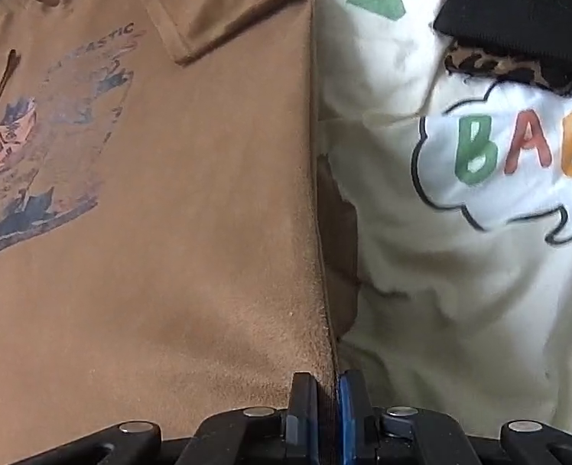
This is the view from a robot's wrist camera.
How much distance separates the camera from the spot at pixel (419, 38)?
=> It's roughly 0.407 m from the lens.
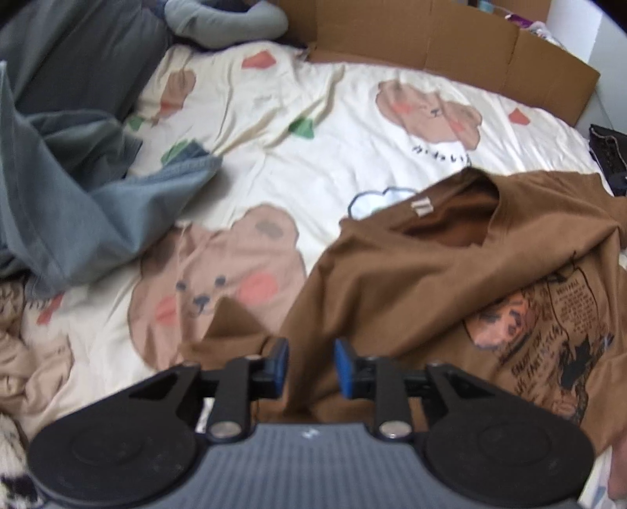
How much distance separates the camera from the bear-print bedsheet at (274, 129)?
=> It's roughly 0.387 m from the lens.
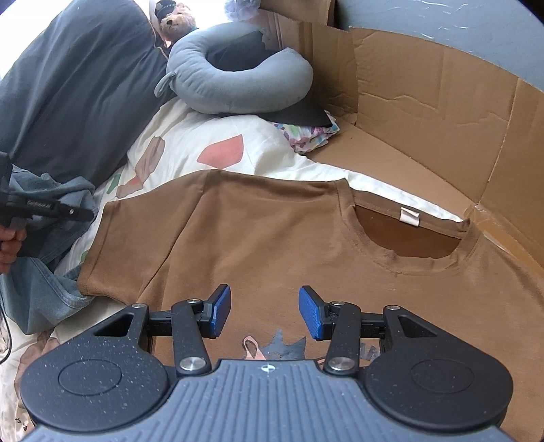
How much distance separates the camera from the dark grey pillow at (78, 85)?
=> It's roughly 0.339 m from the lens.
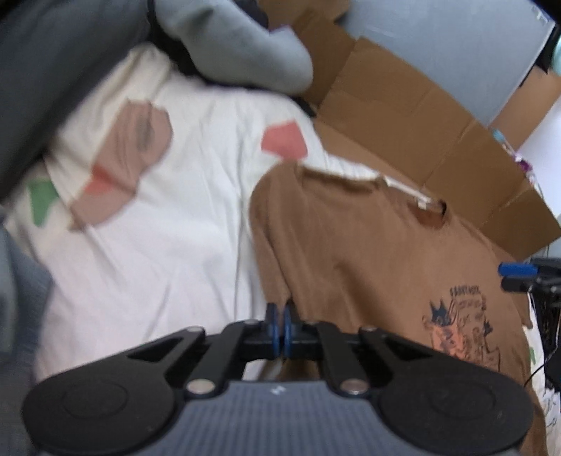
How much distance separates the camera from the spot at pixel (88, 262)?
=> It's roughly 0.151 m from the lens.
